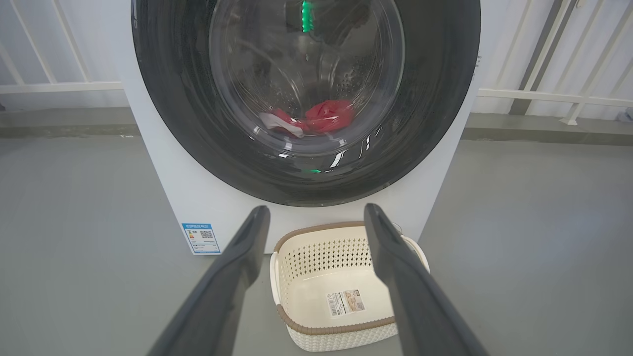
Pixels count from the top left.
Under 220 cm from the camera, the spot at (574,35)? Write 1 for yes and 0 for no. 1
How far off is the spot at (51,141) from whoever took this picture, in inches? Its depth is about 46.5 in.
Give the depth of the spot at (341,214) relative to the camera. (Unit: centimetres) Approximately 56.7 cm.
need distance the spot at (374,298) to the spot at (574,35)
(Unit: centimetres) Roughly 175.3 cm in a straight line.
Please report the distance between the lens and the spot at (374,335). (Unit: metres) It's roughly 0.427 m from the lens.
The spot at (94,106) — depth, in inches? It's roughly 50.4 in from the lens.
